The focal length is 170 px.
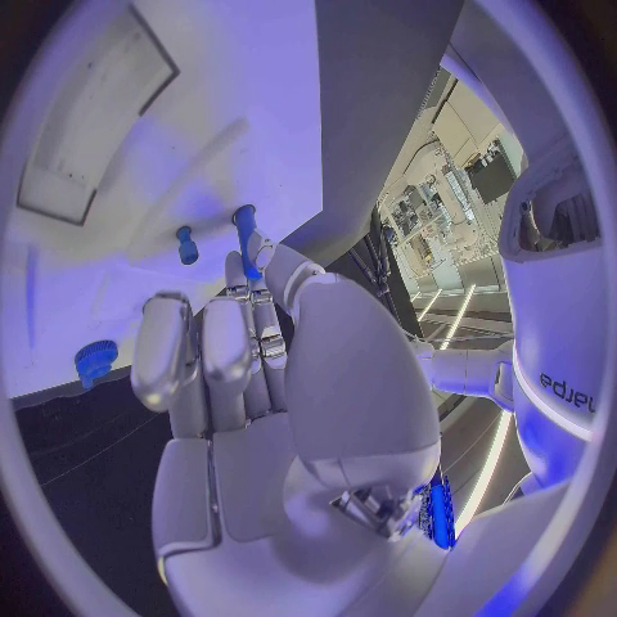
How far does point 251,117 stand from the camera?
0.07 m

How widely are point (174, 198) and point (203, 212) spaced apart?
26 millimetres

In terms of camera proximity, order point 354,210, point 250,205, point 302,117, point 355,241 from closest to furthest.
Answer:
point 302,117 → point 250,205 → point 354,210 → point 355,241

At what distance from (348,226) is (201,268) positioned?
1.073 feet

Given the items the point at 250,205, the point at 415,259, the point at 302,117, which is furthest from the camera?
the point at 415,259

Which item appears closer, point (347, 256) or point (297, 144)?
point (297, 144)

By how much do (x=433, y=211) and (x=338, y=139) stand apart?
364.4 cm

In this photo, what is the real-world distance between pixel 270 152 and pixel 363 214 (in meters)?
0.31

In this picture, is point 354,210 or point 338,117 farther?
point 354,210

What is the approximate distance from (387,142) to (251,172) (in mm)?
175

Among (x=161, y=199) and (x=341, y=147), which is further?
(x=341, y=147)

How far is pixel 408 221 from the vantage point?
2.93 metres

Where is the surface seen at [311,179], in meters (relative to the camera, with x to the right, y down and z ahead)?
(0.010, -0.103, 0.156)

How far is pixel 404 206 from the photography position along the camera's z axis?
286.9 centimetres

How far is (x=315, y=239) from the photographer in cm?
32.0

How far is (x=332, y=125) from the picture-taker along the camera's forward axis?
0.353ft

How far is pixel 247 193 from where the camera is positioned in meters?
0.12

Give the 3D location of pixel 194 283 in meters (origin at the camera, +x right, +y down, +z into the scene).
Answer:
(-0.119, -0.021, 0.171)

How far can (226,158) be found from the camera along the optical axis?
0.277ft

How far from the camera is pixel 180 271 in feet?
0.45

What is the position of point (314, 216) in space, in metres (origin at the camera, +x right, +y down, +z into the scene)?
(0.017, -0.103, 0.234)

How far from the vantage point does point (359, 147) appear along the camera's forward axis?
0.15m

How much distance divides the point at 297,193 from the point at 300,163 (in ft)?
0.11
